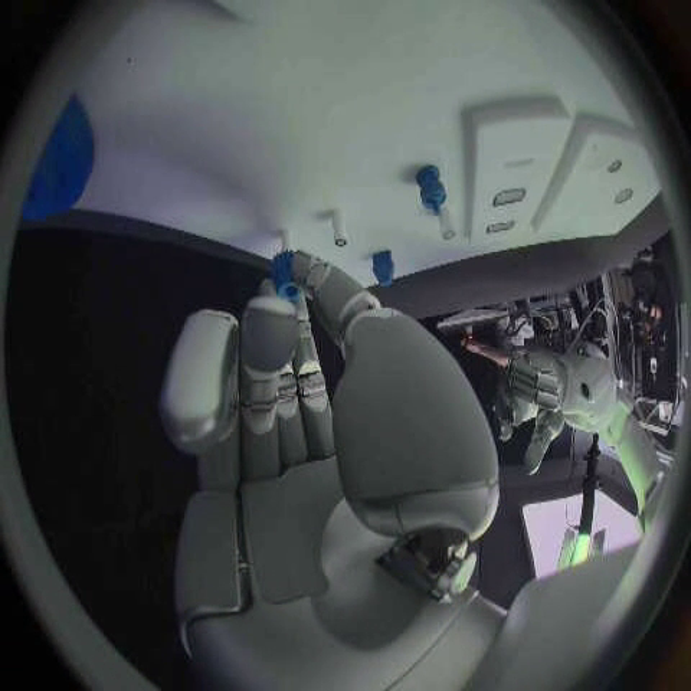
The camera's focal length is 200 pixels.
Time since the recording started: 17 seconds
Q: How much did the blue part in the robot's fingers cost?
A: The photo can't show that.
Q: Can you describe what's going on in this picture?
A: A grey robot hand is holding a small blue part between its fingertips at the edge of a white surface. More small blue and white parts and some white blocks with holes sit on that surface. Another robot hand and some cluttered equipment can be seen off to the right.
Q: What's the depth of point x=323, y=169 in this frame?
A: About 8.2 cm.
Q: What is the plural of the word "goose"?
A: Geese
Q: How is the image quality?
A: It is somewhat dim and soft, with strong fisheye distortion and dark corners.
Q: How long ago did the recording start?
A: 17 seconds ago
